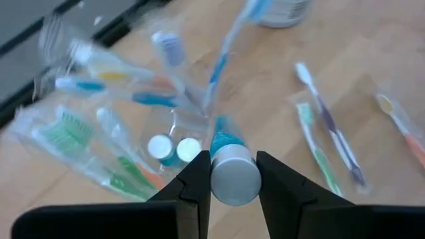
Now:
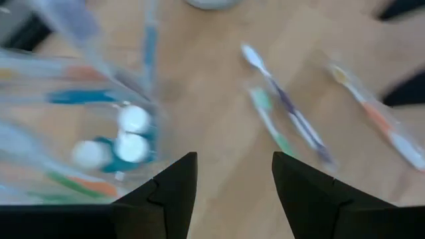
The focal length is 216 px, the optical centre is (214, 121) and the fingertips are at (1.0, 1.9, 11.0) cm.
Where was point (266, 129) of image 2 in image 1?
[306, 141]
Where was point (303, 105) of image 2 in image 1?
[346, 127]
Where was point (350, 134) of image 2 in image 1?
[387, 162]
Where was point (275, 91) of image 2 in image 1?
[320, 109]
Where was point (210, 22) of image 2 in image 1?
[274, 39]
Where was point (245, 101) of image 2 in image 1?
[290, 112]
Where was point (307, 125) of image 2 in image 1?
[346, 145]
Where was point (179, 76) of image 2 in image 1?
[237, 81]
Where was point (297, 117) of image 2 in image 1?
[338, 136]
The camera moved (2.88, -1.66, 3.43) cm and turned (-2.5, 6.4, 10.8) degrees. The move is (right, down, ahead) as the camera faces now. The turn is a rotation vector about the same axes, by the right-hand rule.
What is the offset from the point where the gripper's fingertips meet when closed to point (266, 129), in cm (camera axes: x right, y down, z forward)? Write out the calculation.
Same point in image 1: (306, 141)
Lens distortion: small
Without the rotation = (306, 141) rotated by (2.5, -6.4, -10.8) degrees = (280, 116)
Disparity in x = 280 - 266 = 14 px
Pixels from centre = 280 - 214 = 66 px
Depth = (focal length * move right - pixels from centre * move ahead) / disparity = (216 * 2.88 - 66 * 3.43) / 14 = (622.08 - 226.38) / 14 = 395.7 / 14 = 28.3 cm
Right of the camera = (x - centre x) * depth / focal length = (266 - 214) * 28.3 / 216 = 6.8 cm
Down from the camera = (y - centre y) * depth / focal length = (129 - 121) * 28.3 / 216 = 1.0 cm
Offset = (right, down, depth) - fingertips = (6.8, 1.0, 28.3) - (1.0, 1.9, 11.0) = (5.8, -0.9, 17.3) cm
Would the fingertips close on that exact spot? no
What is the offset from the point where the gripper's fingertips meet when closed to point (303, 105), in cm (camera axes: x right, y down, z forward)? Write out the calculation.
Same point in image 1: (346, 127)
Lens distortion: small
Without the rotation = (346, 127) rotated by (2.5, -6.4, -10.8) degrees = (313, 96)
Disparity in x = 313 - 303 = 10 px
Pixels from centre = 313 - 214 = 99 px
Depth = (focal length * move right - pixels from centre * move ahead) / disparity = (216 * 2.88 - 99 * 3.43) / 10 = (622.08 - 339.57) / 10 = 282.51 / 10 = 28.3 cm
Right of the camera ~ 11.8 cm
Down from the camera ~ -2.1 cm
Offset = (right, down, depth) - fingertips = (11.8, -2.1, 28.3) - (1.0, 1.9, 11.0) = (10.8, -4.0, 17.3) cm
Would the fingertips close on that exact spot? no
